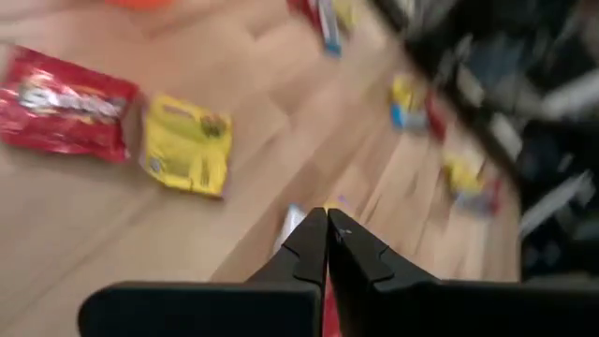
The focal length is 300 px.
Slicing the image top to bottom at a point between the yellow packet at pixel column 187, row 145 and the red packet at pixel column 65, row 103, would the red packet at pixel column 65, row 103 be in the right or left half?
Answer: left
To have a horizontal scan of the image reach the yellow packet at pixel column 187, row 145 before the red packet at pixel column 65, row 103, should it begin at the left or right edge?
Answer: right
